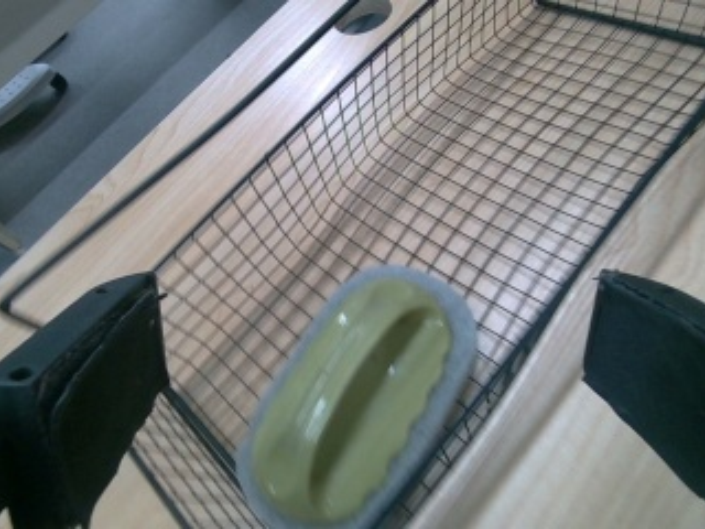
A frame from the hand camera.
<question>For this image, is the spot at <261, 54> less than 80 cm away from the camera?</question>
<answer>yes</answer>
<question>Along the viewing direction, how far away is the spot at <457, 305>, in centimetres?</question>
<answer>I'd estimate 23.6 cm.</answer>
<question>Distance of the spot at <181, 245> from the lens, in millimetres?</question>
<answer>Close to 316 mm.</answer>
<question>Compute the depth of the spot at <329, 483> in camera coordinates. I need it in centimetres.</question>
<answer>Somewhere near 19.7 cm.</answer>
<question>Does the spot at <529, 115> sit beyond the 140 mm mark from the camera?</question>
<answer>yes</answer>
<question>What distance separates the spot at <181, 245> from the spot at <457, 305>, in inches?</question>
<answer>About 7.3 in apart.</answer>
